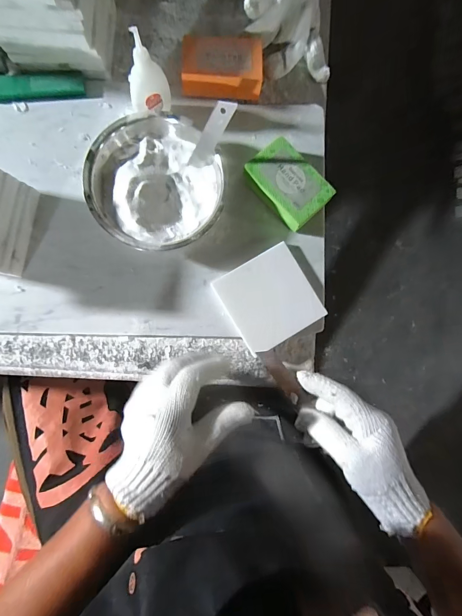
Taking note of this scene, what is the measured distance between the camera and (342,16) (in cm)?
140.9

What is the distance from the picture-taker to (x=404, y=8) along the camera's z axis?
125.9 cm

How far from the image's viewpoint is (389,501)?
0.291 metres

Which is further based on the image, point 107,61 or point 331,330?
point 331,330

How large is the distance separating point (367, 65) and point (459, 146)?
23.36 inches

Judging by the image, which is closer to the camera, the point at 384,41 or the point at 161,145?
the point at 161,145

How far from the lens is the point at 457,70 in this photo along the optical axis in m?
1.115

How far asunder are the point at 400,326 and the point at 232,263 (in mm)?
1129

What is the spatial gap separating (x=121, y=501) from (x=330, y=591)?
174mm

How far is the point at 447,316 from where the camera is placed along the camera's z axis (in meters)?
1.298

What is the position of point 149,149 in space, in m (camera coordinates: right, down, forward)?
(-0.091, -0.178, 0.355)

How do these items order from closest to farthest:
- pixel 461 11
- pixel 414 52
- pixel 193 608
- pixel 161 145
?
pixel 193 608
pixel 161 145
pixel 461 11
pixel 414 52

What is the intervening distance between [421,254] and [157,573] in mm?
1419

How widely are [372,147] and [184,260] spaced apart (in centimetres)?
115.2

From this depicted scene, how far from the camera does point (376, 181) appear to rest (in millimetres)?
1195

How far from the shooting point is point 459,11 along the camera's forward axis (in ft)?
3.669

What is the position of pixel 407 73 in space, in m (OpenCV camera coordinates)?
(0.705, -0.936, 1.262)

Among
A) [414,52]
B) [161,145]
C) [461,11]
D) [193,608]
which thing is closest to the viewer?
[193,608]

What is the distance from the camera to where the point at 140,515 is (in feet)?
0.901

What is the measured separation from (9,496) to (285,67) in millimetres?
744

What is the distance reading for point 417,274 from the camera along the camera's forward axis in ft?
4.245

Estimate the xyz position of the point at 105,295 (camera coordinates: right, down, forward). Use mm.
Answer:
(-148, -14, 372)

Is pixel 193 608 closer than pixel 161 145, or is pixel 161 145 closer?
pixel 193 608
